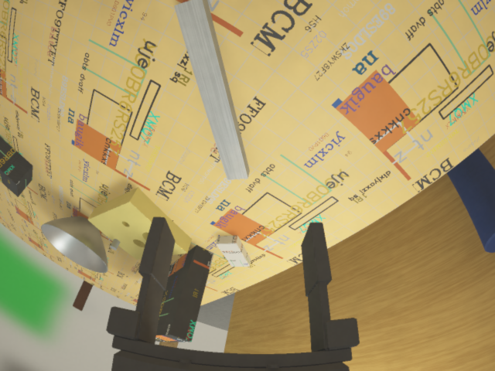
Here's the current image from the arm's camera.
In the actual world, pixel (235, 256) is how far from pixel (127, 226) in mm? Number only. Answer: 158
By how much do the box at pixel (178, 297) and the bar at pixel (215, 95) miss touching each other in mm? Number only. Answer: 160
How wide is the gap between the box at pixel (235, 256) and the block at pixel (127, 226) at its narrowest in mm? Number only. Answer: 44
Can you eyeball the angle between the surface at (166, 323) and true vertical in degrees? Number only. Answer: 0
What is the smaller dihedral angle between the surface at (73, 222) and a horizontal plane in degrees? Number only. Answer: 50
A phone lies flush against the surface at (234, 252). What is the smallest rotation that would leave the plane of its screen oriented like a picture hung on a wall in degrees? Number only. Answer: 90
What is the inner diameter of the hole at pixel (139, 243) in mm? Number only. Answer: 21
